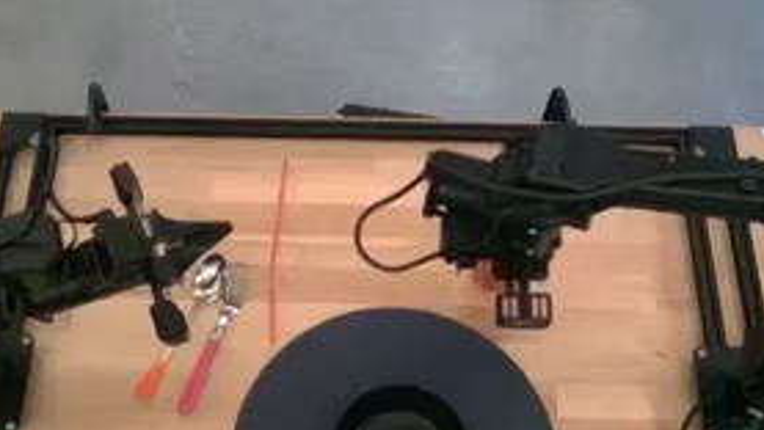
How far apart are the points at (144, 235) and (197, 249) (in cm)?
5.4
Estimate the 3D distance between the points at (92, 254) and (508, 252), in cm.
41.1
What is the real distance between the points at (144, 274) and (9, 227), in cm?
13.4
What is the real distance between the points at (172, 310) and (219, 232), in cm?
9.4
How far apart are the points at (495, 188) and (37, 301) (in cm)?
44.6
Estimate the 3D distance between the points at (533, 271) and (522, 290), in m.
0.03
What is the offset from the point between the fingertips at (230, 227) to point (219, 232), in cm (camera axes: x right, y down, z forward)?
-1.0, 0.6, -0.9
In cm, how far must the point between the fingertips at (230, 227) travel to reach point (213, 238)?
2.2
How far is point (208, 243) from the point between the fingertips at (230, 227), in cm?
3.0
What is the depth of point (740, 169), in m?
0.69
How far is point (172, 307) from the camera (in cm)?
84.4
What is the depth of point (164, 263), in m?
0.86
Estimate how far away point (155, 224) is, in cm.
87.2
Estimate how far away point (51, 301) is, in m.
0.85
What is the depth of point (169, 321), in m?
0.84
